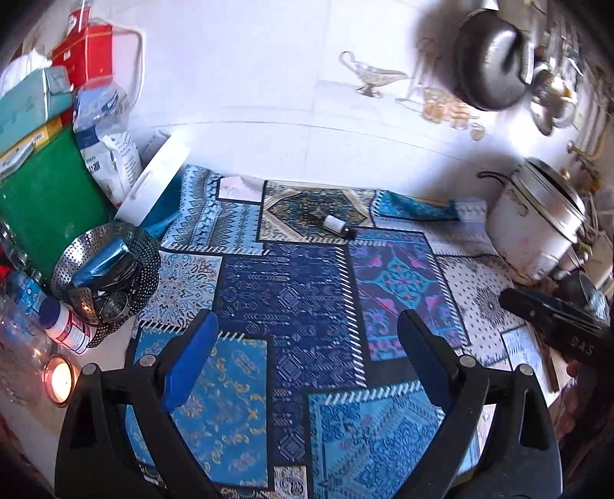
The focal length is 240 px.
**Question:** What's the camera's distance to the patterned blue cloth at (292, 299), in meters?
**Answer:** Around 0.331 meters.

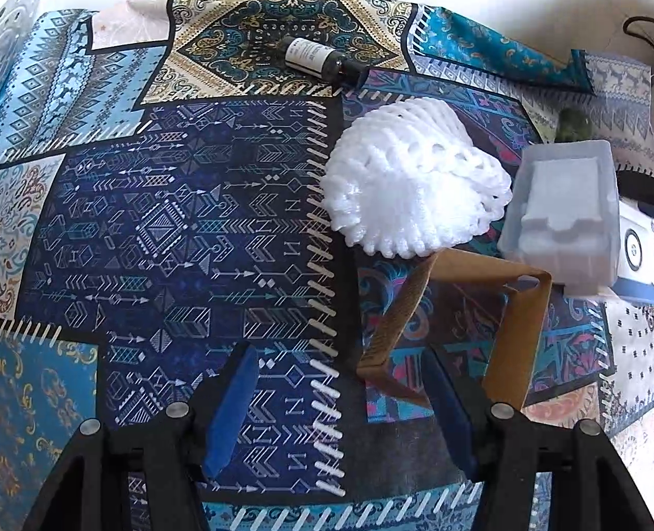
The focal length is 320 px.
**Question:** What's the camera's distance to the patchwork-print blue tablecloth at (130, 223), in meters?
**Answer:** Around 0.155 meters.

